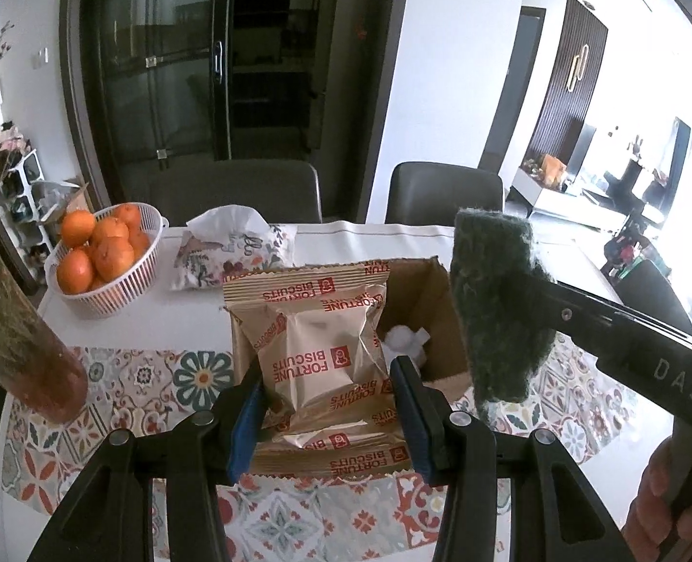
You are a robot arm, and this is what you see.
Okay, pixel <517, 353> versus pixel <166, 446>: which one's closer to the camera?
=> pixel <166, 446>
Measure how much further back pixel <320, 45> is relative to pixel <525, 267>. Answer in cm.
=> 99
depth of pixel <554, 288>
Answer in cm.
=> 10
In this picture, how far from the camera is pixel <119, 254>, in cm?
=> 34
